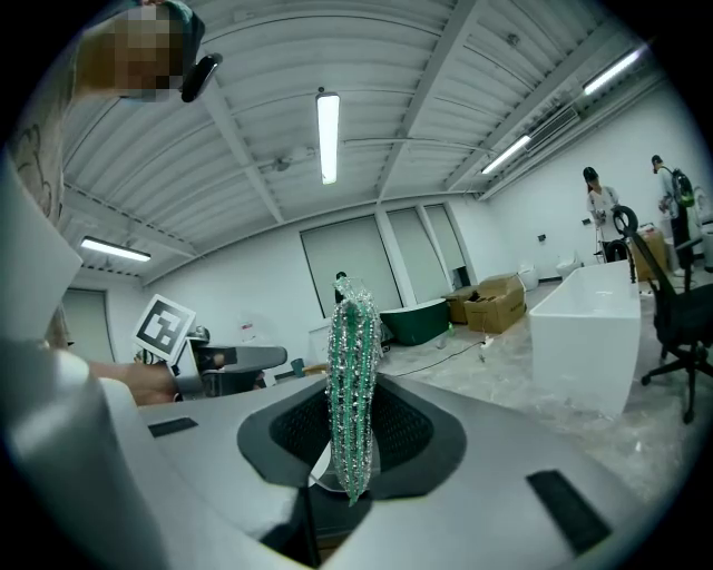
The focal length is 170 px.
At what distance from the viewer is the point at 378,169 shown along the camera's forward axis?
2.515 meters

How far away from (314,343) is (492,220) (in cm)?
548.0

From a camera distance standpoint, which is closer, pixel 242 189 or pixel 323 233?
pixel 242 189

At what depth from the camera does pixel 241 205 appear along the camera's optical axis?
2.235 m

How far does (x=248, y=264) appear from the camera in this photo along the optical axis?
2934 mm

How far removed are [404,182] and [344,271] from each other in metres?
2.260

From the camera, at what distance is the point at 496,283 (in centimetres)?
208.9

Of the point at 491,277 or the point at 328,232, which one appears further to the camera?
the point at 328,232

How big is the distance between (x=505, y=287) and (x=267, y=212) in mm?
4059

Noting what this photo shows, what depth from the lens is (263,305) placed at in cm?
291.9

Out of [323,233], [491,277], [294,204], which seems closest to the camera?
[491,277]

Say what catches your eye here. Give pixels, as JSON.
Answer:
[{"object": "scrubber", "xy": [352, 345]}]

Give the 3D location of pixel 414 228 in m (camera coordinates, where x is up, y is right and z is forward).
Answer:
(1.416, 1.347, 3.587)

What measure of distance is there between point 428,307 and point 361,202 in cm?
237.9

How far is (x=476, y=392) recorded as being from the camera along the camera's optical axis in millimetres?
1100

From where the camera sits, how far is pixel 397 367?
212.0 cm

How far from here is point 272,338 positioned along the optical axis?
2.888 meters

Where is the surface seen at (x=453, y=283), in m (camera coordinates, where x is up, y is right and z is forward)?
(0.187, 2.477, 3.894)
